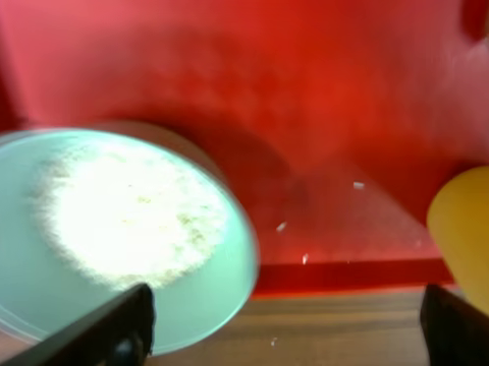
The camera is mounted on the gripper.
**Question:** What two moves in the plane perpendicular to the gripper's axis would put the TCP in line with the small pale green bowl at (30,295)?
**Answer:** left by 0.127 m and down by 0.048 m

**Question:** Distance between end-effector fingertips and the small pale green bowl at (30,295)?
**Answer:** 0.144 m

